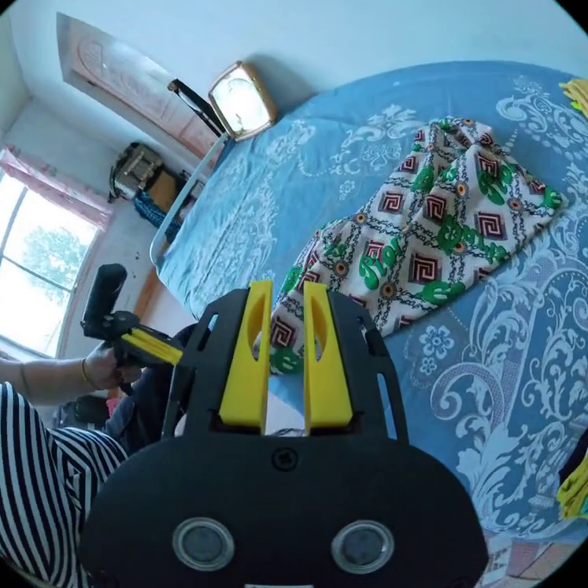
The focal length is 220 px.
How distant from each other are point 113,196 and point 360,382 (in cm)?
325.1

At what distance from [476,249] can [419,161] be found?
189 mm

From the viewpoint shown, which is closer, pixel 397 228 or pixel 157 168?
pixel 397 228

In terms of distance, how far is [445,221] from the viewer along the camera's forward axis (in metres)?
0.262

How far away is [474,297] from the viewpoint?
0.743ft

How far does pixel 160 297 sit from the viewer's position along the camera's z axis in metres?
3.001

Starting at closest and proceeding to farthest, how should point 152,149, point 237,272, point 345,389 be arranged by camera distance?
1. point 345,389
2. point 237,272
3. point 152,149

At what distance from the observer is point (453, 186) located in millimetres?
254

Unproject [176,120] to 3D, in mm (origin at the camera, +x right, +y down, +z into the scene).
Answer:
(-1032, -1559, 1435)

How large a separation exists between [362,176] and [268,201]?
30.5 centimetres

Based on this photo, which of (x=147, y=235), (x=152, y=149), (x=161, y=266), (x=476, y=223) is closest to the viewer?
(x=476, y=223)

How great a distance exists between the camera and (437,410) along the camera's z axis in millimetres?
205

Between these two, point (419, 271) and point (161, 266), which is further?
point (161, 266)

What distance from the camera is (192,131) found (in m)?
1.571

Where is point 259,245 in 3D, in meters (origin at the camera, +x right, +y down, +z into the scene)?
(-0.089, -0.125, 0.560)

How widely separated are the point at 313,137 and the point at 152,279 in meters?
3.462

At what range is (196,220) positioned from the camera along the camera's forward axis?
3.271 ft

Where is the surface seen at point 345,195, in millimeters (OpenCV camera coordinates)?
(113, -209, 439)

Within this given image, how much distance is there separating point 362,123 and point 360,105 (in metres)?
0.135

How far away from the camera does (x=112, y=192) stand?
1.980m

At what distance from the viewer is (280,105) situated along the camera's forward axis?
88.8cm

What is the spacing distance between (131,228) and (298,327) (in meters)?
3.581

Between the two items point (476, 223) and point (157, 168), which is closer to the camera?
point (476, 223)
